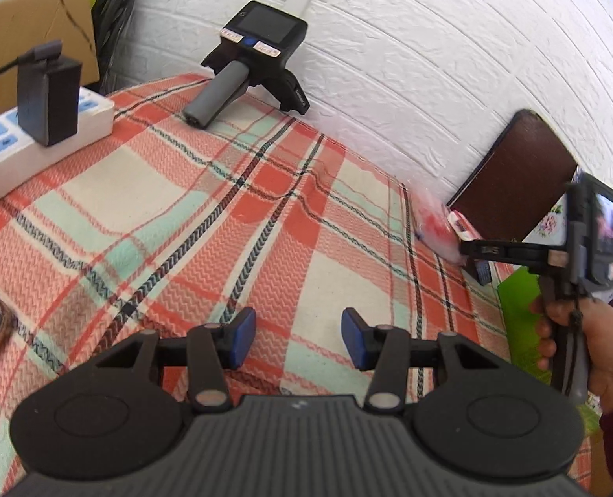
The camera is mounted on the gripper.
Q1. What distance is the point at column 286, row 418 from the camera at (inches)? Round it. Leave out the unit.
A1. 2

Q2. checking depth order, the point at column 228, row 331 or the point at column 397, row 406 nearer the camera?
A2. point at column 397, row 406

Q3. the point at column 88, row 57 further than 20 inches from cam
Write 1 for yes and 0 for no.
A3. 0

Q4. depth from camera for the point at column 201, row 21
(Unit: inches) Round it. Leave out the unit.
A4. 14

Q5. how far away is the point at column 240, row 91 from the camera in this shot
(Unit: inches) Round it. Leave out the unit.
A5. 13

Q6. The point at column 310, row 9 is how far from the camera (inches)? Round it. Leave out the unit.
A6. 13

